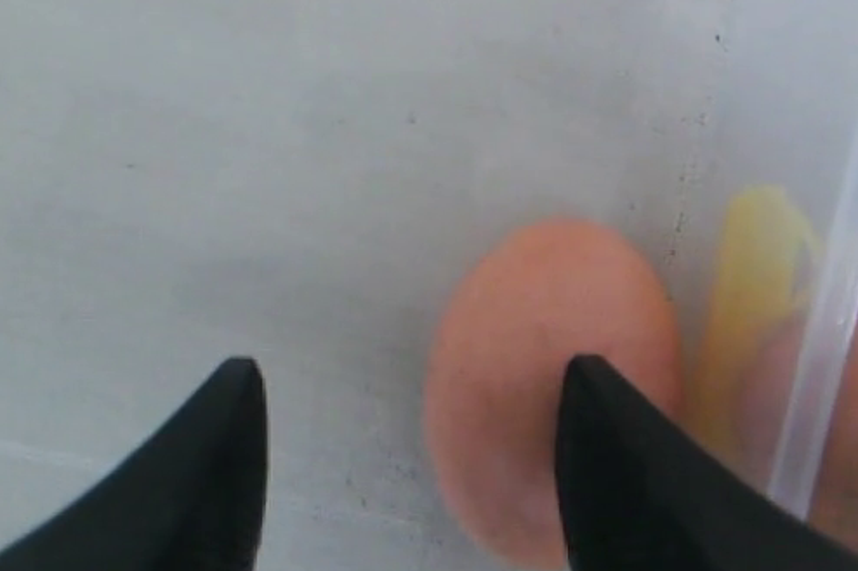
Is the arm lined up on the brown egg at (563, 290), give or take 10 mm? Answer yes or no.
No
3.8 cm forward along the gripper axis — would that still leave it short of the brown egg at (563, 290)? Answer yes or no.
No
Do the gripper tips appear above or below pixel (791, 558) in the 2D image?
Above
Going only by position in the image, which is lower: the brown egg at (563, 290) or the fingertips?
The fingertips
